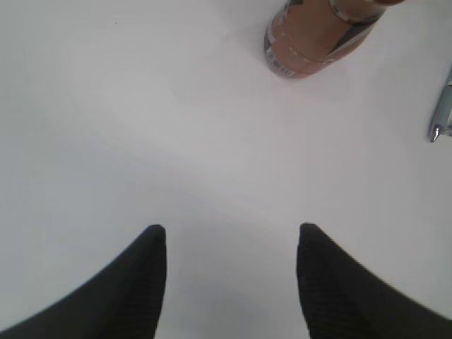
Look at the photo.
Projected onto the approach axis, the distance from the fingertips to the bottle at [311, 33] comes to 12.9 cm.
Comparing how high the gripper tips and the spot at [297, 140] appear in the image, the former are lower.
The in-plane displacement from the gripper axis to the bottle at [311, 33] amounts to 5.0 cm to the right and 6.7 cm up.
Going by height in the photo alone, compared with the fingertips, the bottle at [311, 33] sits higher.
